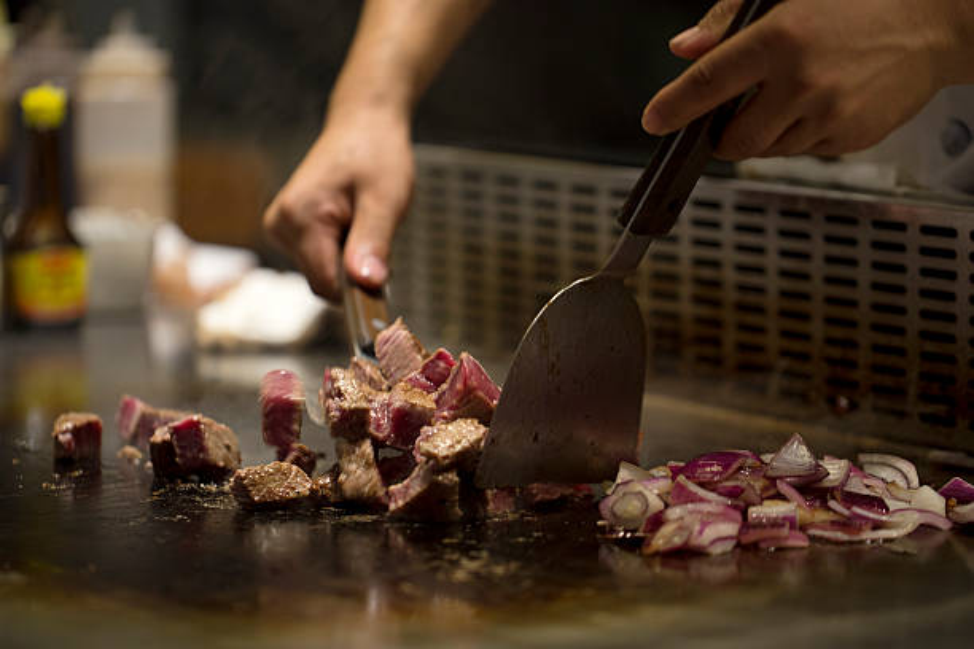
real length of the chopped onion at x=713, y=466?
Approx. 3.4cm

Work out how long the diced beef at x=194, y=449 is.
Approx. 4.6cm

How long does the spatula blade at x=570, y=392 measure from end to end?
Approx. 11.0cm

